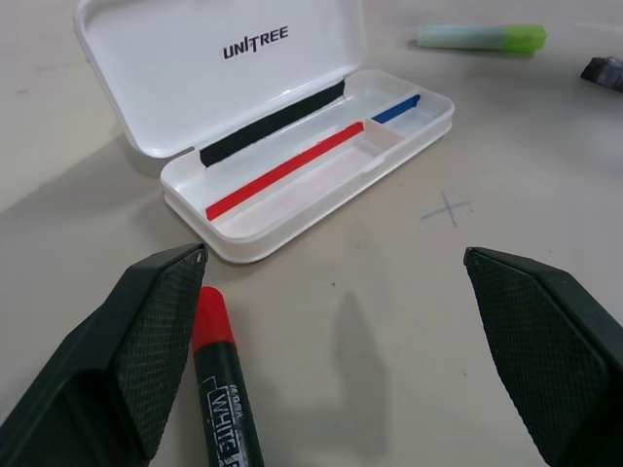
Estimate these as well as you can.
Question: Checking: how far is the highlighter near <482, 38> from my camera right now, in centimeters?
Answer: roughly 32.5cm

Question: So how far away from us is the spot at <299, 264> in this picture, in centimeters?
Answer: roughly 18.7cm

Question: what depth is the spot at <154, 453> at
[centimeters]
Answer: roughly 6.9cm

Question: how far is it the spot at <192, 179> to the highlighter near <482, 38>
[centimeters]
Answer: roughly 27.7cm

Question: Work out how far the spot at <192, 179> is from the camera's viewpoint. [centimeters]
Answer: roughly 23.3cm

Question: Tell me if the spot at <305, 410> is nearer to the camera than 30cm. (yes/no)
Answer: yes

